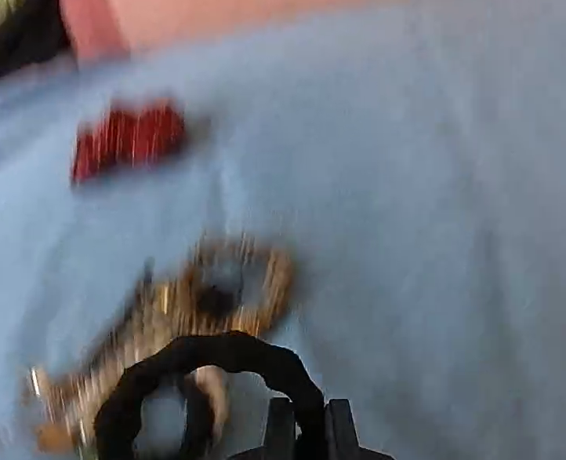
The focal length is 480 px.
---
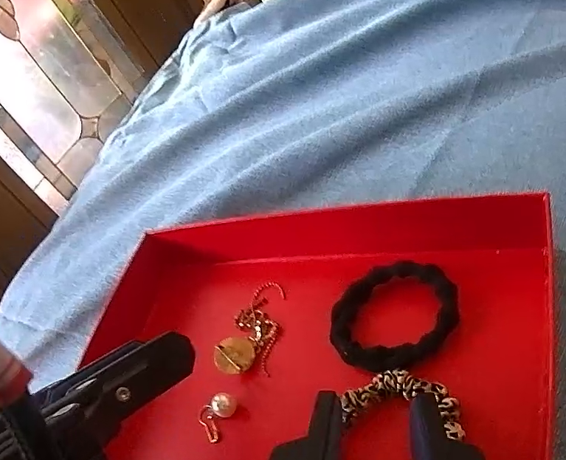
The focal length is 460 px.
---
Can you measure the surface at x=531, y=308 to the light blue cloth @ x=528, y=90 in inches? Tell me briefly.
approx 7.0 inches

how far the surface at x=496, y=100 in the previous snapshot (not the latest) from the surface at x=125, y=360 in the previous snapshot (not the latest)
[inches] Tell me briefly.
Estimated: 10.6 inches.

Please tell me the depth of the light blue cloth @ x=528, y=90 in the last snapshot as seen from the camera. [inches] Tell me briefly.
About 10.5 inches from the camera.

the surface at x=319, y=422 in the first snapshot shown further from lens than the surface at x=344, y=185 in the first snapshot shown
No.

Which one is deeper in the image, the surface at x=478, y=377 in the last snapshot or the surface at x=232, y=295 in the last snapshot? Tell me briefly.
The surface at x=232, y=295 in the last snapshot is deeper.

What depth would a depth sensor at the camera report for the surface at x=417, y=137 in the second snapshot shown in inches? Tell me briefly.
Looks like 11.0 inches.

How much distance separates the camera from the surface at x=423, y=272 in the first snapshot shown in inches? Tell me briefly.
I'd say 8.1 inches.

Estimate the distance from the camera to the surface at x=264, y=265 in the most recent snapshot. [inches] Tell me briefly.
Around 10.2 inches.

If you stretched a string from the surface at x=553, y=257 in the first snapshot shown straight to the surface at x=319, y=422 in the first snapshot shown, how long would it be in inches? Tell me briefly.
5.7 inches or so.

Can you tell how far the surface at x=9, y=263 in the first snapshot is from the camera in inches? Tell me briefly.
The depth is 12.0 inches.

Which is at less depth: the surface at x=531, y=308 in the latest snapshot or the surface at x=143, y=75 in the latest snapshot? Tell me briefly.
The surface at x=531, y=308 in the latest snapshot is closer.

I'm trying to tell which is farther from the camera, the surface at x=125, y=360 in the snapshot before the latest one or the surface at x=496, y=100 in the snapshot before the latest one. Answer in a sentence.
That's the surface at x=496, y=100 in the snapshot before the latest one.

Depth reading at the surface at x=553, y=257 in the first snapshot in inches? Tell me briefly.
Around 7.6 inches.

